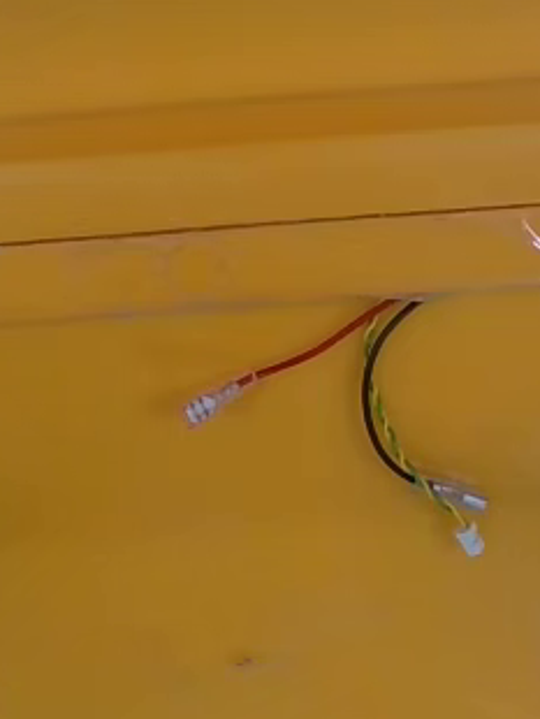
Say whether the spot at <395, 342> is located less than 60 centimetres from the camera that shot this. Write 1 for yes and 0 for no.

1

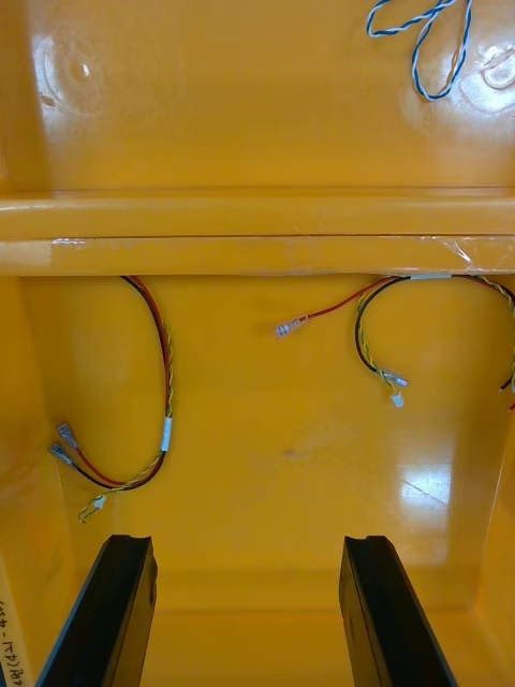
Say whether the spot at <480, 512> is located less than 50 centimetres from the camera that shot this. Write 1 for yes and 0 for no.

1

